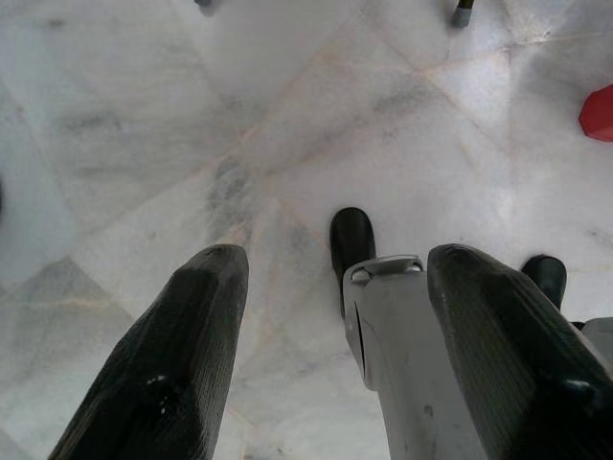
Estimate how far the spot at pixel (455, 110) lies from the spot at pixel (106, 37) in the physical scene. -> approx 587 millimetres
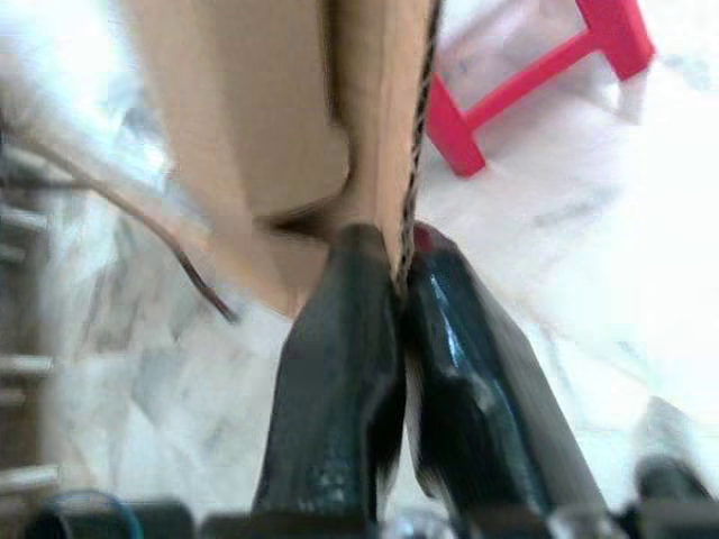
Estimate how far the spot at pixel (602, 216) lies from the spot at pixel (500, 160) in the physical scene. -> approx 230 millimetres
